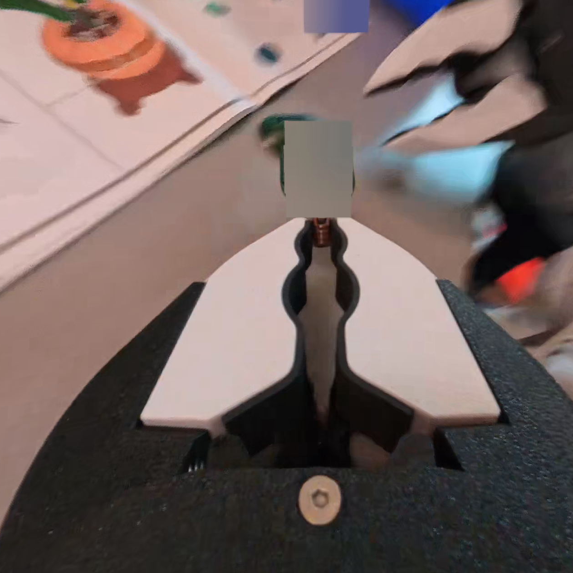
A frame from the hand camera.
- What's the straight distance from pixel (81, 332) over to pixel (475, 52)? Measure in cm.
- 24.0 cm.
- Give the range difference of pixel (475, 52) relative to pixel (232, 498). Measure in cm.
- 13.3 cm.
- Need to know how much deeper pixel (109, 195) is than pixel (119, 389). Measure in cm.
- 8.9 cm.
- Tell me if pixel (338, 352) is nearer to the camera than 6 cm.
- No.
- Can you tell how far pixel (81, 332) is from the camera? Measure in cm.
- 14.1 cm.
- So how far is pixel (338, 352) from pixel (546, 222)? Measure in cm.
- 40.4 cm.
